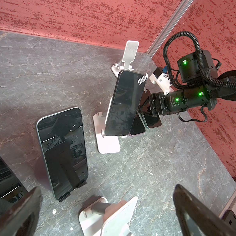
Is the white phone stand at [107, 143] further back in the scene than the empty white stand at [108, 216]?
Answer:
yes
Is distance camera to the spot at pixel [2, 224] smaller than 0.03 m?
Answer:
no
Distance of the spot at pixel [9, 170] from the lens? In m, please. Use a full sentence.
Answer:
The camera is separated from the spot at pixel [9, 170] by 0.153 m.
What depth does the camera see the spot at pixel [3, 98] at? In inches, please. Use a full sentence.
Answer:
The distance between the lens and the spot at pixel [3, 98] is 11.3 in.
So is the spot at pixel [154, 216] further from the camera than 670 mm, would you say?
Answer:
no
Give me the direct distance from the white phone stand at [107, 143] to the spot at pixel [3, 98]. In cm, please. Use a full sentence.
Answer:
distance from the white phone stand at [107, 143] to the spot at pixel [3, 98] is roughly 26.9 cm
